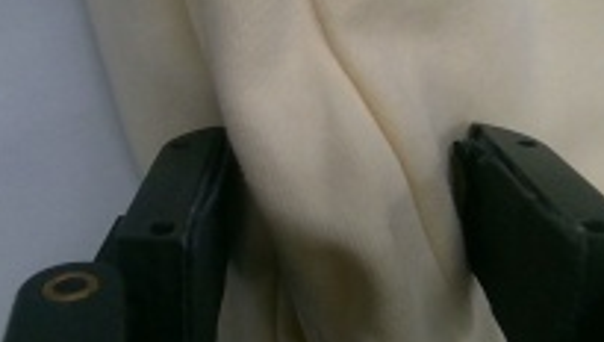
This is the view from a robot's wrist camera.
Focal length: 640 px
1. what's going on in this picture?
two black gripper fingers are on either side of some bunched cream fabric, with a pale grey surface visible on the left.
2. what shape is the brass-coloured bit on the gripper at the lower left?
it's a round ring that looks oval from this angle.
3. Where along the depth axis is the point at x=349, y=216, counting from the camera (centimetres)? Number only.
7.4
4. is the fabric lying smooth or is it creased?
creased, with long folds
